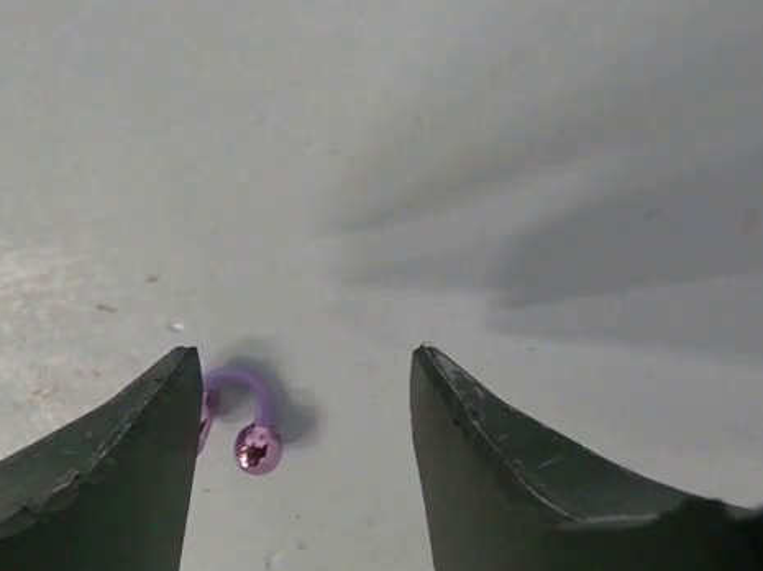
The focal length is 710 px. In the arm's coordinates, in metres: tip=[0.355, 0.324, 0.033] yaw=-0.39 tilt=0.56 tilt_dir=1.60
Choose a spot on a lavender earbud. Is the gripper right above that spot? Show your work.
Lavender earbud: at (260, 442)
Spot straight below the gripper: (326, 320)
Error right in the image ≈ -0.016 m
Error up in the image ≈ -0.035 m
Image right, in the arm's axes = (cos(yaw), sin(yaw)) = (cos(-0.39), sin(-0.39)) = (0.925, -0.380)
Image up, in the arm's axes = (-sin(yaw), cos(yaw)) = (0.380, 0.925)
Move = error right × image right + error up × image up = -0.016 × (0.925, -0.380) + (-0.035) × (0.380, 0.925) = (-0.028, -0.026) m
Goal = tip + move = (0.355, 0.324) + (-0.028, -0.026) = (0.327, 0.298) m
Distance to move = √((-0.028)² + (-0.026)²) = 0.038 m
Lined up (within 0.02 m)? 0.038 ≥ 0.02, so no
